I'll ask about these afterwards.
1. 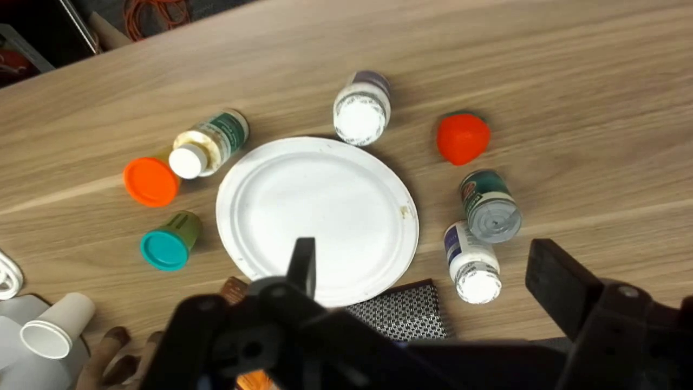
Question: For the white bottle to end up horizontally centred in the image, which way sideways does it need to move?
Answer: left

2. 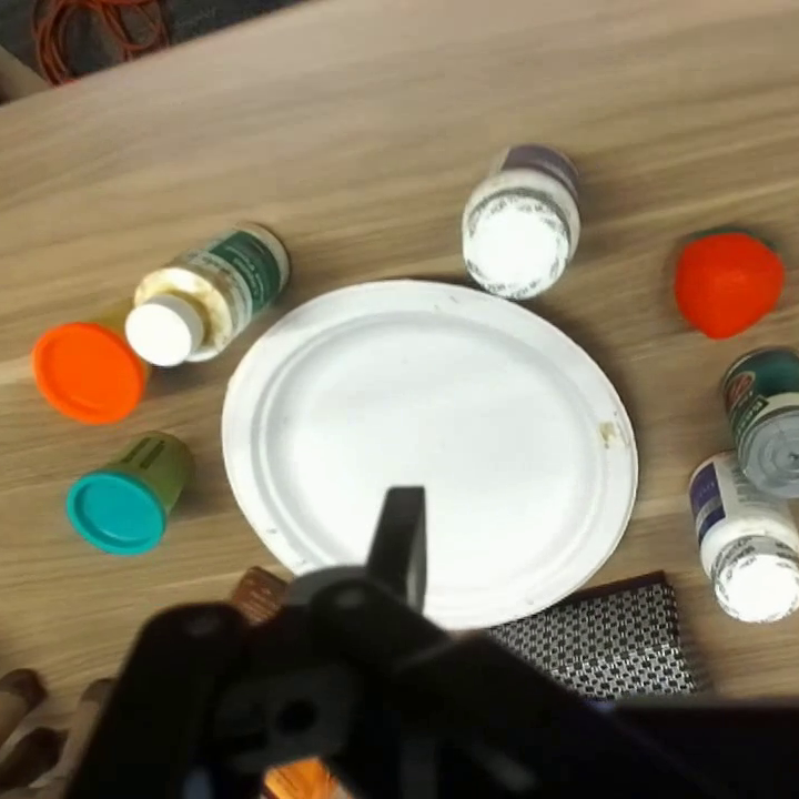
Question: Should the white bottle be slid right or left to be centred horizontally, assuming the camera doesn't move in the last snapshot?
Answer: left

